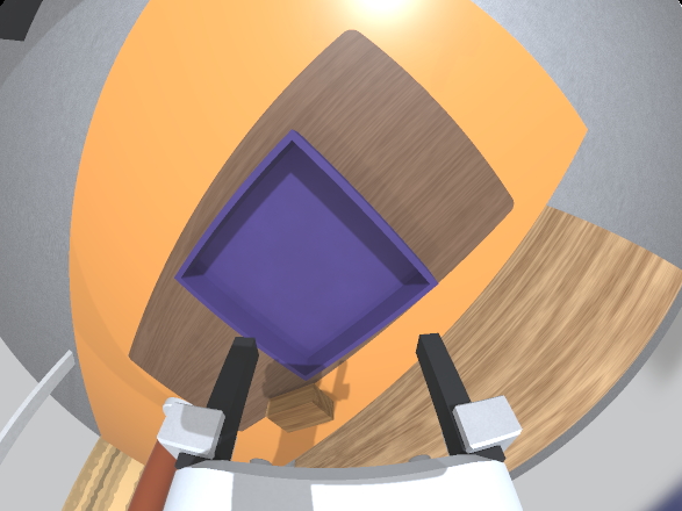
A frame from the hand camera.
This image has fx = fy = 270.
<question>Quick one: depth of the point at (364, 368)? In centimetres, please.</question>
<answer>About 33.6 centimetres</answer>
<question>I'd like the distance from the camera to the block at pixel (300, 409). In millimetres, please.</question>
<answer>About 321 millimetres</answer>
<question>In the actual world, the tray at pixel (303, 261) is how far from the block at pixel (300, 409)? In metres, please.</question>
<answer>About 0.212 metres</answer>
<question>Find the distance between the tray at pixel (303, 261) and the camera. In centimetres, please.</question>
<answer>About 27.4 centimetres</answer>
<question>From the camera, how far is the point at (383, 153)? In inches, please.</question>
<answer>About 9.3 inches</answer>
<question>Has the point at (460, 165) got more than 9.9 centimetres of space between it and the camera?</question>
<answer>Yes</answer>
